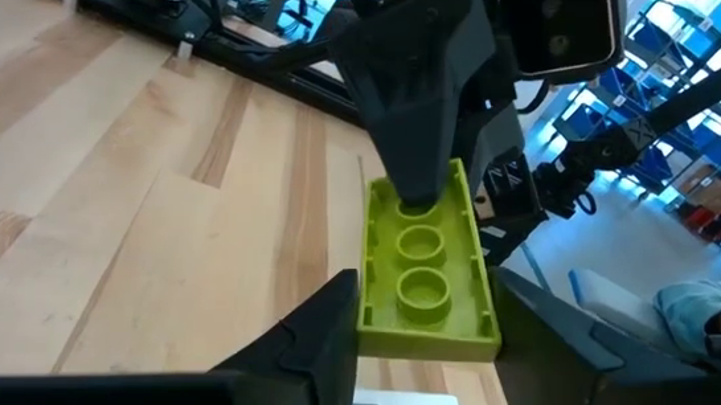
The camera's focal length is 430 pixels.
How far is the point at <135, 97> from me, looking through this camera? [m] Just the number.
0.374
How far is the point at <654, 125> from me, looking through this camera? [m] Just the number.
0.562
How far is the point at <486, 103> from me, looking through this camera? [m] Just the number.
0.197
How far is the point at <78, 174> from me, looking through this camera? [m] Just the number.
0.283
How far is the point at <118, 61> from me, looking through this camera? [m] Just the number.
0.405
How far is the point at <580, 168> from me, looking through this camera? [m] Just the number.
0.616
